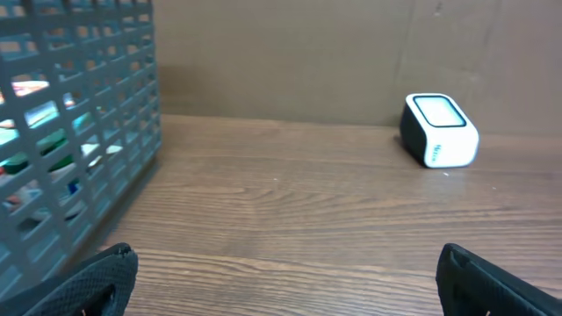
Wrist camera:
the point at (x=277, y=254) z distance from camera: 12.1 inches
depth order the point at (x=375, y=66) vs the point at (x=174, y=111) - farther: the point at (x=174, y=111)
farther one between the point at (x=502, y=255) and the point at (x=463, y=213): the point at (x=463, y=213)
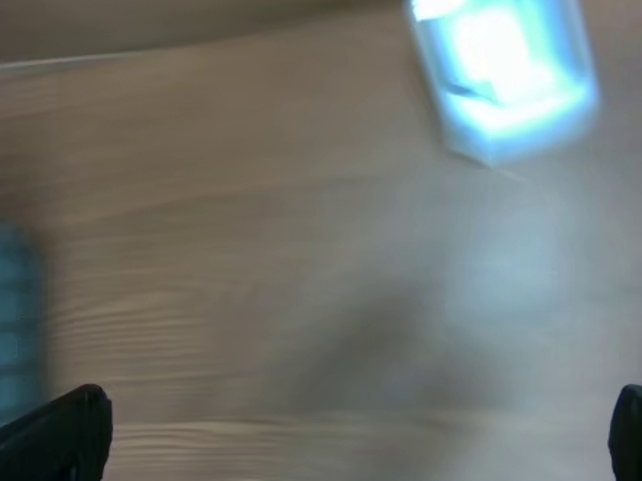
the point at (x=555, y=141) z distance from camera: 15.3 inches
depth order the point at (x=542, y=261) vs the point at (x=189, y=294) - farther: the point at (x=189, y=294)
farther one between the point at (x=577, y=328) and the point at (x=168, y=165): the point at (x=168, y=165)
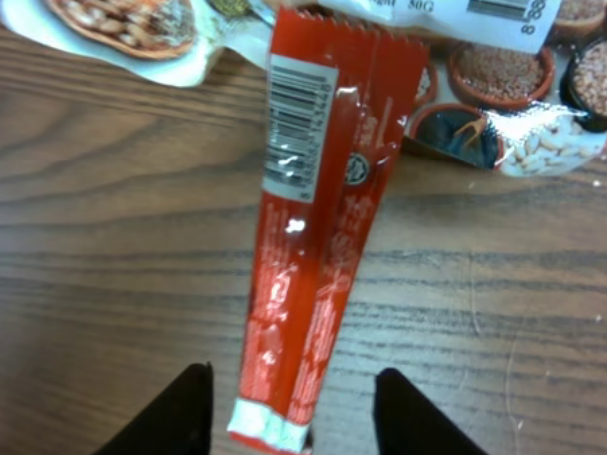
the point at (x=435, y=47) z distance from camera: 3.9 inches
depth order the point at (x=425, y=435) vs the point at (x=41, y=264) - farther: the point at (x=41, y=264)
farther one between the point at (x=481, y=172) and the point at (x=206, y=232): the point at (x=206, y=232)
